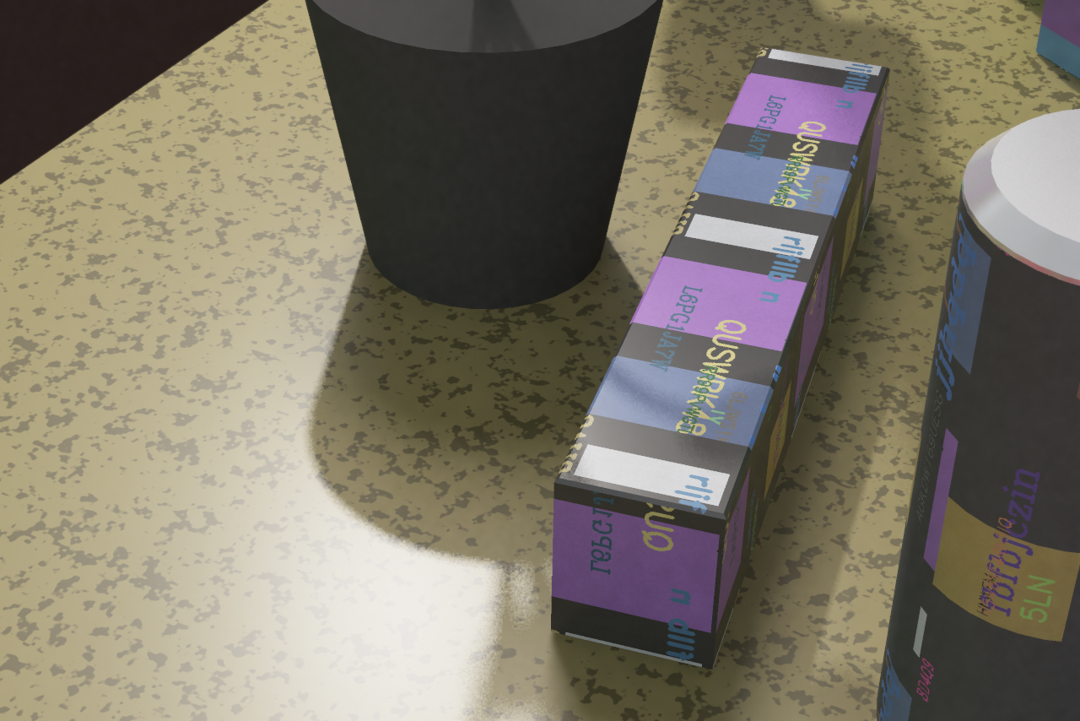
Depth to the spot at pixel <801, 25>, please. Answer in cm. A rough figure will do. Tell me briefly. Around 65 cm.
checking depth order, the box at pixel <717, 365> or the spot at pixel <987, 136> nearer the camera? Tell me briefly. The box at pixel <717, 365> is nearer.
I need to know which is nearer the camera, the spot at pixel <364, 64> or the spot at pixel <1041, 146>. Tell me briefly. The spot at pixel <1041, 146> is the nearer one.
